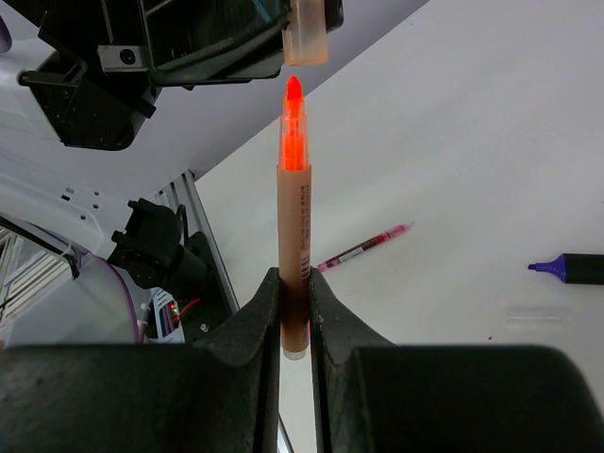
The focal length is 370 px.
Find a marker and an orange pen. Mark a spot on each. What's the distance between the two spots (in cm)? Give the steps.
Marker: at (573, 268), depth ≈ 30.2 cm
Orange pen: at (294, 162), depth ≈ 11.0 cm
Gap across the image ≈ 23.4 cm
Depth gap = 30.2 - 11.0 = 19.2 cm
Straight-line distance = √(gap across the image² + depth gap²) = √(23.4² + 19.2²) = 30.3 cm
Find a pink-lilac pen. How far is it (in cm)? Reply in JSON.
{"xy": [399, 230], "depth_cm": 42.5}
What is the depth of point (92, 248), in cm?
41.0
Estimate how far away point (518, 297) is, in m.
0.325
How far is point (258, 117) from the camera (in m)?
0.759
